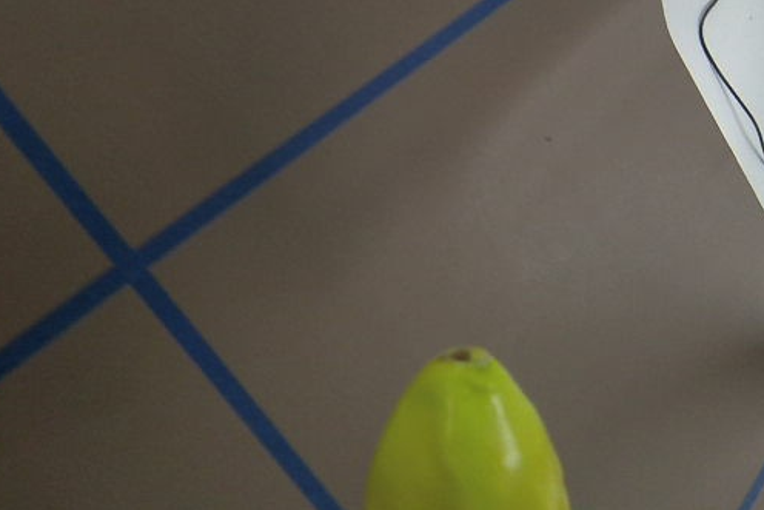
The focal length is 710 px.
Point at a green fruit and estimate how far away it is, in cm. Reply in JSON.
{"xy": [465, 479], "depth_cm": 13.6}
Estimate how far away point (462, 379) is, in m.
0.148
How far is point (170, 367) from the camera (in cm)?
32.7
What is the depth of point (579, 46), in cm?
48.2
